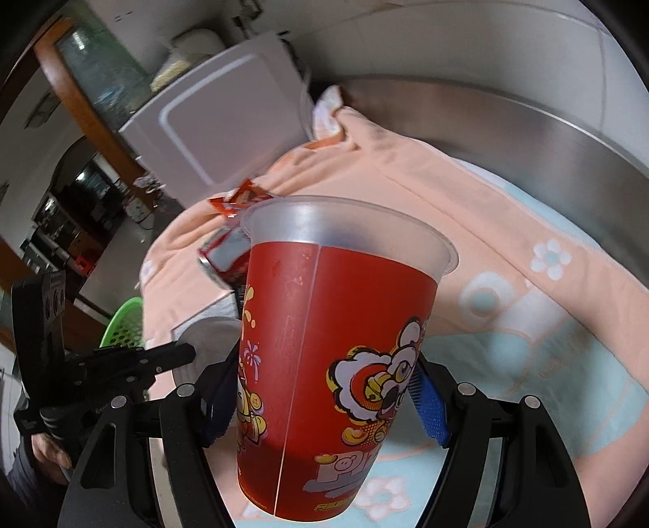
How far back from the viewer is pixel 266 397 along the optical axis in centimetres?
6.7

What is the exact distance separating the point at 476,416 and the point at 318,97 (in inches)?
19.23

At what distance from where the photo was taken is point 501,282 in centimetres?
17.9

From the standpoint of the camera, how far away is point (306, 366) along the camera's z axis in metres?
0.064

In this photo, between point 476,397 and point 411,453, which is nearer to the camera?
point 476,397

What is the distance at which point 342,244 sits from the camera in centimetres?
6.5

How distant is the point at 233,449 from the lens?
0.179 meters

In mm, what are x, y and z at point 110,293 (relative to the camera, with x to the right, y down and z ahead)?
(-2773, 219, 2353)

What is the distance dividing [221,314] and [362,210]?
0.230 metres

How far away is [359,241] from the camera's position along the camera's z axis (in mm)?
65

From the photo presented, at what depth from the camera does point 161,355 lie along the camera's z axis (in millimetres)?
156

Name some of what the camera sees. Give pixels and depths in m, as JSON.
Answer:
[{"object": "red paper cup", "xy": [337, 345], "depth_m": 0.064}]

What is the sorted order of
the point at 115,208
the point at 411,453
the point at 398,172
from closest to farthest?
the point at 411,453 → the point at 398,172 → the point at 115,208

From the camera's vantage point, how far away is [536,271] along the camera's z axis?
0.158 meters

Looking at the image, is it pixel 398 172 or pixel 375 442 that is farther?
pixel 398 172

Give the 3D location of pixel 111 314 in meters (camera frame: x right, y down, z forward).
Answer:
(-2.397, 0.428, 2.034)

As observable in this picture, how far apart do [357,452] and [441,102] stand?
322mm

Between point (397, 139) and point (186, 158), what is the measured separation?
1.070 ft
